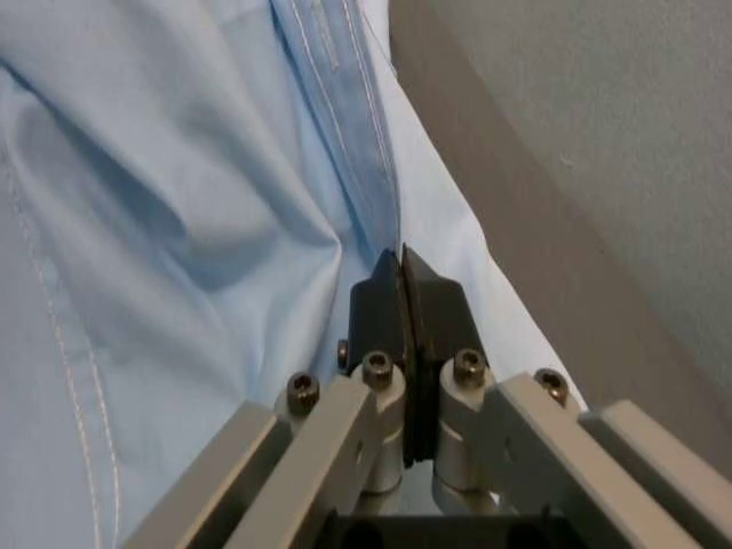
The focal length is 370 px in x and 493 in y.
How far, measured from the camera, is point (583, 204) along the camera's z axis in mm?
350

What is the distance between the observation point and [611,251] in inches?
13.48
